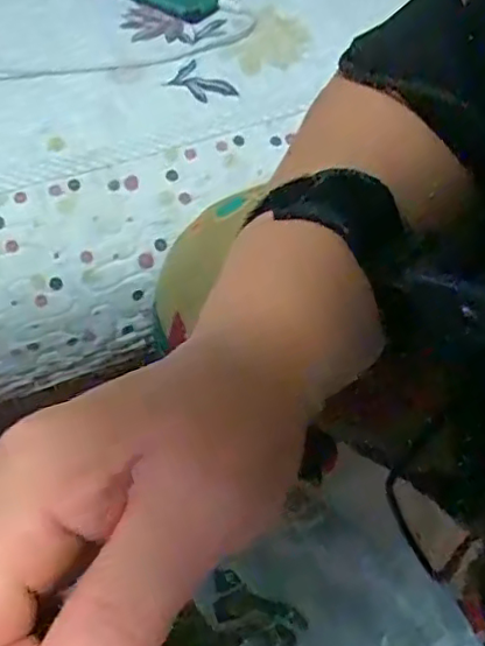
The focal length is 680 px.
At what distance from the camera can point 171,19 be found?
568 millimetres

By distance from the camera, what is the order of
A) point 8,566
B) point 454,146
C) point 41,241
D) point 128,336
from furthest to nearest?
point 128,336 → point 41,241 → point 454,146 → point 8,566

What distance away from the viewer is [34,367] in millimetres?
494

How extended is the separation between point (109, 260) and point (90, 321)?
4.6 cm

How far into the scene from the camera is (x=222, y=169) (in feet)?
1.58

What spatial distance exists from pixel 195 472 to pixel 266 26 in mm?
485

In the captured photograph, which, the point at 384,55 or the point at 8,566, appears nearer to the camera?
the point at 8,566

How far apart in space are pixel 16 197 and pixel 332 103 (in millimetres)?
234

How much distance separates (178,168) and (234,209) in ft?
0.44

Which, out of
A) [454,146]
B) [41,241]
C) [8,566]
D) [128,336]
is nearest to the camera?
[8,566]

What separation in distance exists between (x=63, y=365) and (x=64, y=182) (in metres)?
0.13

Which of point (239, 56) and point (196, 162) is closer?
point (196, 162)

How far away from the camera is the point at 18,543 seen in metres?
0.14

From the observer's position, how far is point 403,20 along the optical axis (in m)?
0.31

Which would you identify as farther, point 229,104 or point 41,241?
point 229,104

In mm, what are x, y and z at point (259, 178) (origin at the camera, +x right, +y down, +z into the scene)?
(12, -101, 483)

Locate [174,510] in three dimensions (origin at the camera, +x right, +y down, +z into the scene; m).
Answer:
(-0.014, 0.040, 0.143)

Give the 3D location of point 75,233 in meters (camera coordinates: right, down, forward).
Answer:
(-0.112, -0.059, 0.456)

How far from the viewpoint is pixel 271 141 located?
48.9 cm

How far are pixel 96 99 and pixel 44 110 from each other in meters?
0.04

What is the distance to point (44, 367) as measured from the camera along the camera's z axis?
499 millimetres

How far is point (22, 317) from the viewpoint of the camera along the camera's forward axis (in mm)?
458

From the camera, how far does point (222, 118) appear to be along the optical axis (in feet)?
1.62
